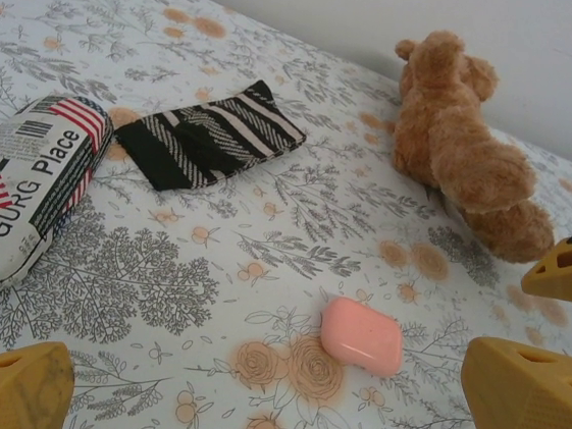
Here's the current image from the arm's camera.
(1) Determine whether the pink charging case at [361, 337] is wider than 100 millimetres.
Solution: No
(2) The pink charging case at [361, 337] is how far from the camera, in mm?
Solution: 268
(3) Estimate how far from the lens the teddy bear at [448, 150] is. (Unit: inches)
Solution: 14.2
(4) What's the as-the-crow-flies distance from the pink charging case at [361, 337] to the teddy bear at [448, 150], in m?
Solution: 0.196
